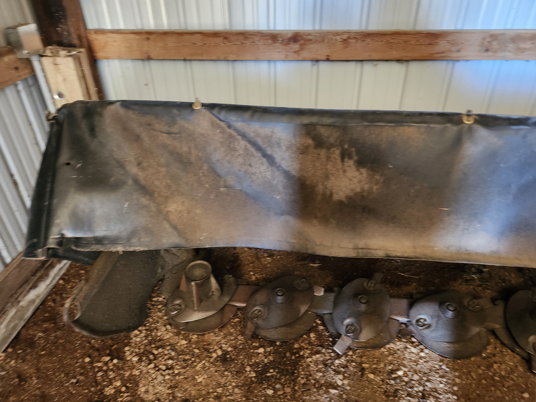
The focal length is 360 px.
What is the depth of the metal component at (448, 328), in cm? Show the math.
Edge pixels: (408, 327), (485, 327)
Physical span ≈ 33.9 cm
Apparent span = 485 - 408 = 77 px
Depth = focal length · physical span / apparent span = 360 · 33.9 / 77 = 158.5 cm
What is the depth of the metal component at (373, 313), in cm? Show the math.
Edge pixels: (324, 316), (408, 315)
Physical span ≈ 38.5 cm
Apparent span = √((408 - 324)² + (316 - 315)²) = 84 px
Depth = focal length · physical span / apparent span = 360 · 38.5 / 84 = 165.0 cm
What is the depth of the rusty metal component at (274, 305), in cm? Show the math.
Edge pixels: (248, 320), (311, 284)
Physical span ≈ 34.2 cm
Apparent span = √((311 - 248)² + (320 - 284)²) = 73 px
Depth = focal length · physical span / apparent span = 360 · 34.2 / 73 = 168.7 cm
